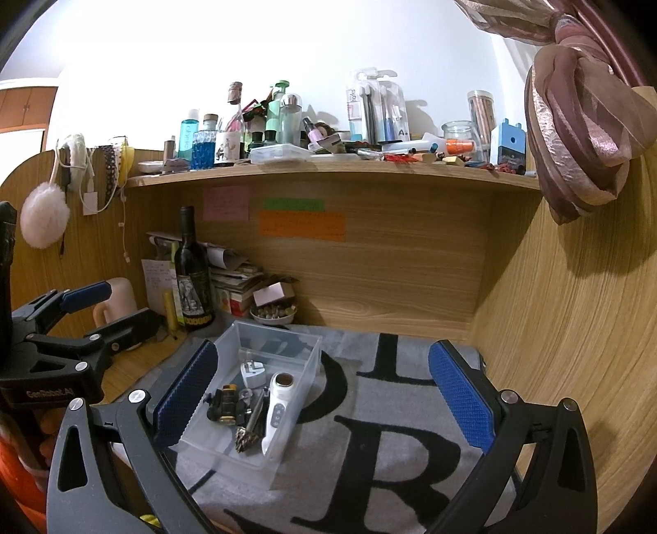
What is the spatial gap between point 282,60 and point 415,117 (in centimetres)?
35.5

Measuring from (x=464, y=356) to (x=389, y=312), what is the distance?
19.9 cm

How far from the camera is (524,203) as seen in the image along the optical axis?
0.285 metres

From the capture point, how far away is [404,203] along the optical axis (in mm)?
482

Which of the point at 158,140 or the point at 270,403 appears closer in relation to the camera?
the point at 270,403

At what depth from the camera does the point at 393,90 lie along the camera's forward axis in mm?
388

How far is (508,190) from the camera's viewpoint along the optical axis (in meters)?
0.310

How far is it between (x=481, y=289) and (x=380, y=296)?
0.228 metres

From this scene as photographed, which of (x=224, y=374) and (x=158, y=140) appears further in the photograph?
(x=158, y=140)

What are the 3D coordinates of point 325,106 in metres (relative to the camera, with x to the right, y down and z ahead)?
(0.009, -0.370, 0.478)

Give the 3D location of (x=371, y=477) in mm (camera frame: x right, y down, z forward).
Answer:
(59, 241, 222)

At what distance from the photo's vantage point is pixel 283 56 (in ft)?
1.494

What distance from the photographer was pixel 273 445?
0.208 meters

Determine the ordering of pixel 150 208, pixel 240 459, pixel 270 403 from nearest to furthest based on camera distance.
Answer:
pixel 240 459
pixel 270 403
pixel 150 208

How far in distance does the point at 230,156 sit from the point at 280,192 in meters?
0.190

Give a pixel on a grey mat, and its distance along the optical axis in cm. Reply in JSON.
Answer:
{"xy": [390, 452], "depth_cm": 25.7}

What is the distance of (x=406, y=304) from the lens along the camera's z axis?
540 millimetres

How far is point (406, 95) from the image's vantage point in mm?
427
